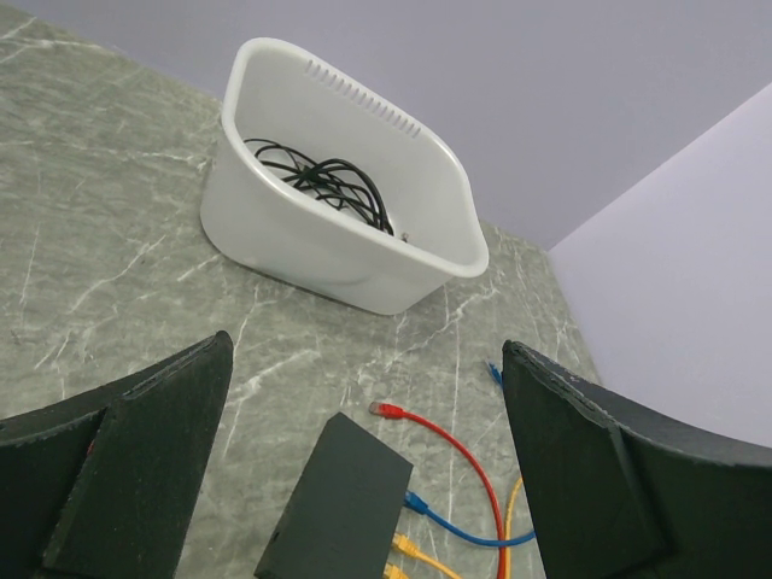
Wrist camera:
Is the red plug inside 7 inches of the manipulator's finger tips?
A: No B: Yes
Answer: A
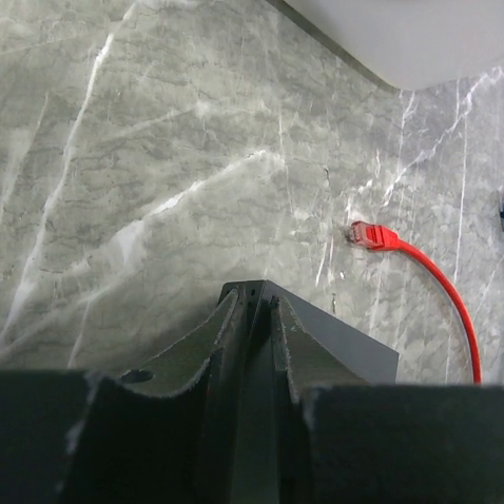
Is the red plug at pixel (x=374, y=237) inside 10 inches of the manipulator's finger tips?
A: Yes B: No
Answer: A
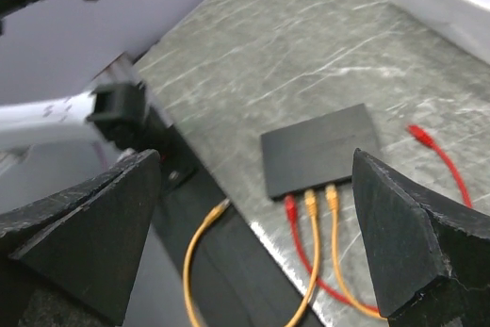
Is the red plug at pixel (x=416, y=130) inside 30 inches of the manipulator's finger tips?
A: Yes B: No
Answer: A
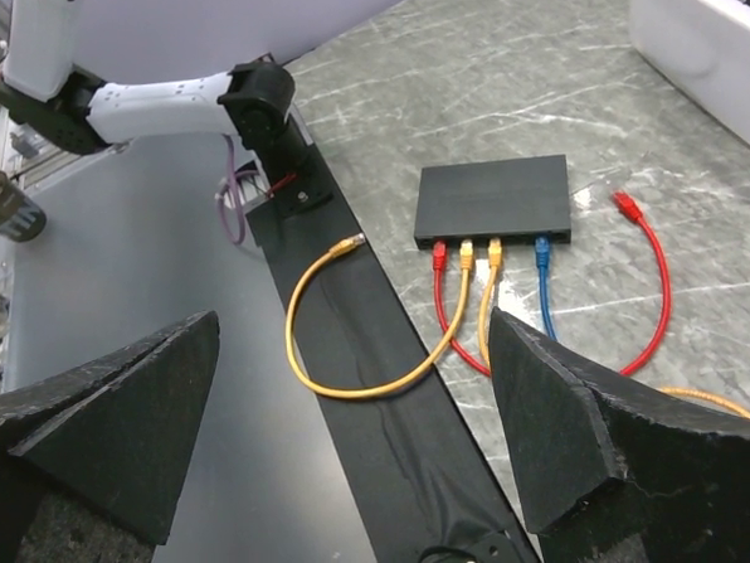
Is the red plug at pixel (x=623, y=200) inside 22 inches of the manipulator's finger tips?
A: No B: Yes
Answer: B
